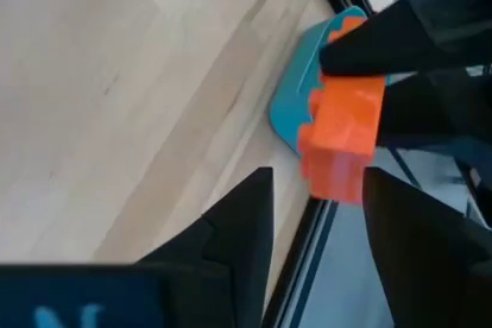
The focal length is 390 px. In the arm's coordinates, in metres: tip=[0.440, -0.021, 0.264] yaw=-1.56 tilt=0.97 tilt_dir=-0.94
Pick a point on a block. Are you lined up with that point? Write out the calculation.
Block: at (342, 134)
Going straight down, the gripper lands at: (7, 186)
Error right in the image ≈ 0.013 m
Error up in the image ≈ 0.018 m
Image right, in the arm's axes = (cos(yaw), sin(yaw)) = (cos(-1.56), sin(-1.56)) = (0.011, -1.000)
Image up, in the arm's axes = (-sin(yaw), cos(yaw)) = (1.000, 0.011)
Move = error right · image right + error up · image up = 0.013 · (0.011, -1.000) + 0.018 · (1.000, 0.011) = (0.018, -0.013) m
Goal = tip + move = (0.440, -0.021) + (0.018, -0.013) = (0.458, -0.034) m
Length of the move = √(0.018² + (-0.013)²) = 0.022 m
Lined up (within 0.02 m)? 0.022 ≥ 0.02, so no
